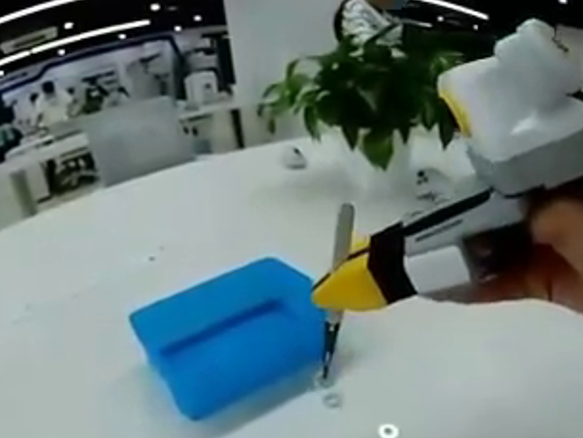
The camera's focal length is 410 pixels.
Less than 1 meter from the camera: is that where the surface at <188, 146> is? Answer yes or no. Answer: No.
So how far away from us is the surface at <385, 190> in this picture? Answer: 0.78 meters.
Determine the distance from the surface at <232, 437> to the surface at <188, 146>. Answer: 1.58 meters.
Estimate how far the surface at <102, 27> lies from the surface at <79, 316> in the physical scene. Answer: 5.39 meters.
Report the depth value at the surface at <0, 81>. Answer: 4.11 meters.
need distance the surface at <385, 190> to the surface at <0, 81> Answer: 5.43 meters.
How far off is the surface at <232, 437> from whoever took this picture? Answer: 0.27 meters.
